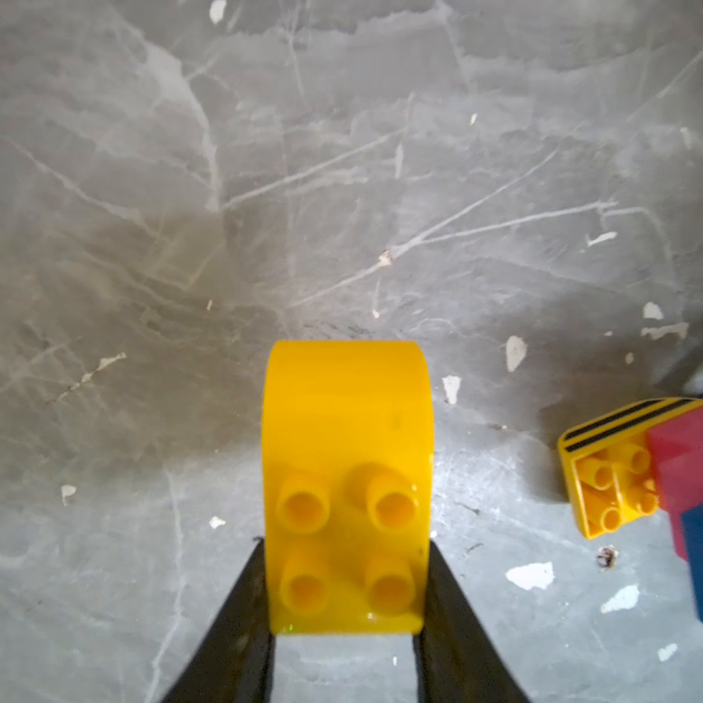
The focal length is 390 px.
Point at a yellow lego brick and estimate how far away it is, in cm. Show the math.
Location: (348, 393)
Endpoints: (264, 487), (431, 487)
Span in pixels = 431 - 264 = 167 px
Actual span ≈ 3.1 cm
Distance from the camera = focal length * actual span / span in pixels = 390 * 3.1 / 167 = 7.2 cm
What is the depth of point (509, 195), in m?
0.153
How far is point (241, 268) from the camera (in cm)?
13.7
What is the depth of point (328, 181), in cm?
14.1
